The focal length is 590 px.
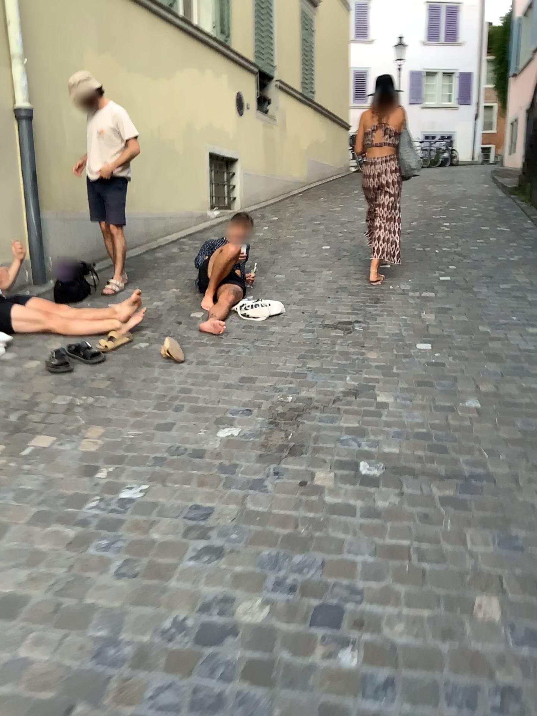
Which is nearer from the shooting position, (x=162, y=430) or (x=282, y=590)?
(x=282, y=590)

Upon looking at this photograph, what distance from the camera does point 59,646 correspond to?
61.2 inches

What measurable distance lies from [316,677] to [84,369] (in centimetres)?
231

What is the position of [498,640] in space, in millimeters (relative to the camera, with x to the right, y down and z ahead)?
(604, 761, 1558)

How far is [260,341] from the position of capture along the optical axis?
3.76 meters

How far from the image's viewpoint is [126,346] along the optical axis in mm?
3699

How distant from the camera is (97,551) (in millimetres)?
1902

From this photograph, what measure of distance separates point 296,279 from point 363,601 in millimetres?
3426

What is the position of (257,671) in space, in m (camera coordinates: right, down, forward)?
(-0.02, 0.80, 1.47)

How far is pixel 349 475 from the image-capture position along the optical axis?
2314 millimetres

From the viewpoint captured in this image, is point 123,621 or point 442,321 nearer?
point 123,621

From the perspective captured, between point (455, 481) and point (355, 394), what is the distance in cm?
84

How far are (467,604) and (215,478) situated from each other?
3.30 ft

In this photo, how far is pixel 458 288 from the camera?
477 centimetres

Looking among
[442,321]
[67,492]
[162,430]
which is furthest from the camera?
[442,321]

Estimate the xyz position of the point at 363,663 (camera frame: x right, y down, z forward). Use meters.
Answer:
(0.24, 0.79, 1.49)

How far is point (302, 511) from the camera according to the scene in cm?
210

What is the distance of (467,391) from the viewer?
3.01 metres

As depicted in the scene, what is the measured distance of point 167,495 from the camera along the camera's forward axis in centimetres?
219

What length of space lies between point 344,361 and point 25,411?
5.64ft

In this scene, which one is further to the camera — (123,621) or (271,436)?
(271,436)

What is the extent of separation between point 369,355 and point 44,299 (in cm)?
236

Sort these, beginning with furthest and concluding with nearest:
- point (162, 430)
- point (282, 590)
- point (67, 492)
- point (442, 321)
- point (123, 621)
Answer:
point (442, 321) → point (162, 430) → point (67, 492) → point (282, 590) → point (123, 621)
